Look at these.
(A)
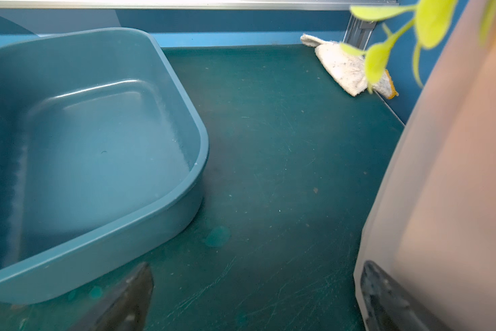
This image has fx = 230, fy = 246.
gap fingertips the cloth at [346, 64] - 34cm
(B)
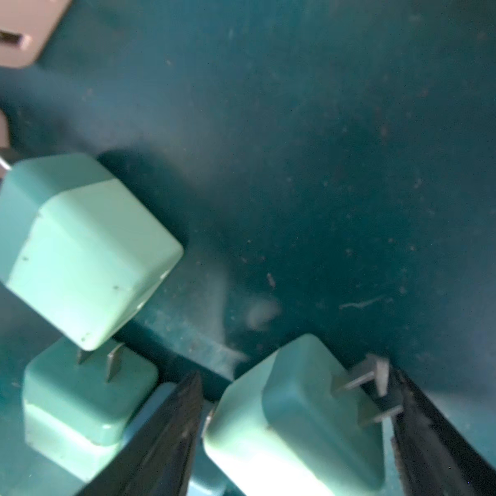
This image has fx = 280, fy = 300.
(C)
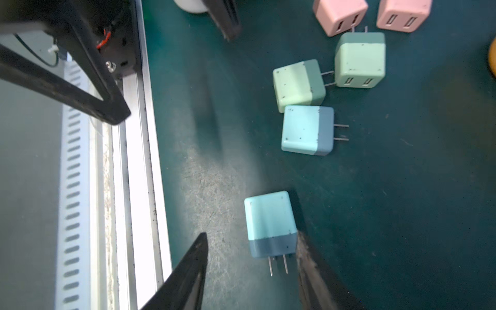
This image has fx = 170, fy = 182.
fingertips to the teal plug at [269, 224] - 6cm
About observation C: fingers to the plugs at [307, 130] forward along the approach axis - 9cm
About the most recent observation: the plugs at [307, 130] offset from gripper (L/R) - 5cm to the right
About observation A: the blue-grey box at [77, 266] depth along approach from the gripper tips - 3cm
